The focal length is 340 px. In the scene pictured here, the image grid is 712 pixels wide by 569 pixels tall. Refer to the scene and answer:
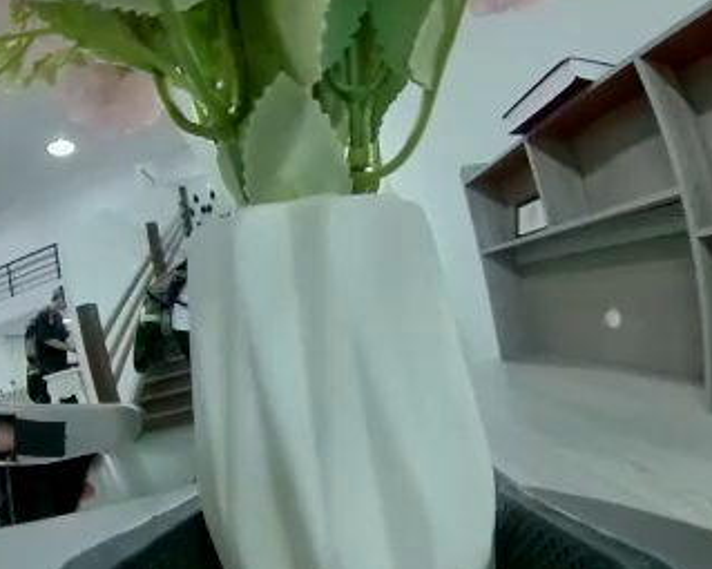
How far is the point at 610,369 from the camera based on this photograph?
64.6cm

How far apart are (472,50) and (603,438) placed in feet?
3.780

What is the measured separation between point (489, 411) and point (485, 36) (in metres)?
1.070

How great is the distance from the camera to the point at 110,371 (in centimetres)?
266.1

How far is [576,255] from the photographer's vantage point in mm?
747

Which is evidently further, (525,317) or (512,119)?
(525,317)

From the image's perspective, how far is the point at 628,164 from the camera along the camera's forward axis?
22.00 inches

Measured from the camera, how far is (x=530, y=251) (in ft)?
2.969

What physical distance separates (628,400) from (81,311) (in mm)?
3608

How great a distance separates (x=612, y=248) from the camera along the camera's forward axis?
0.639 meters

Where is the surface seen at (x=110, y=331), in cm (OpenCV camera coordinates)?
(-255.8, 42.5, 306.3)

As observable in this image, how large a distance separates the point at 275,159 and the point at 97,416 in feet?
0.629

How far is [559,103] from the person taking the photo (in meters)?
0.547

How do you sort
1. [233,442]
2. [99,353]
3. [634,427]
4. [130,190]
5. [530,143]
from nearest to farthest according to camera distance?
[233,442] → [634,427] → [530,143] → [99,353] → [130,190]

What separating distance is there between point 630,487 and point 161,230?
16.387ft

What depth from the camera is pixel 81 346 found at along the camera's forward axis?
250.4 cm

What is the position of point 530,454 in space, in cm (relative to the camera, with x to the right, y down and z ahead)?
(26.3, 25.0, 43.1)

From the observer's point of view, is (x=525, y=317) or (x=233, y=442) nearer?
(x=233, y=442)

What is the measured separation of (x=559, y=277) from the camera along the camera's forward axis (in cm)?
82.1

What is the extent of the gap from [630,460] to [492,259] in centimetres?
70.7

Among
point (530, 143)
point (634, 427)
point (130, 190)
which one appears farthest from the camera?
point (130, 190)

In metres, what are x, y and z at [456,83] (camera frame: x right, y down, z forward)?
(0.353, -0.733, 1.122)

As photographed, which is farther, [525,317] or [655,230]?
[525,317]
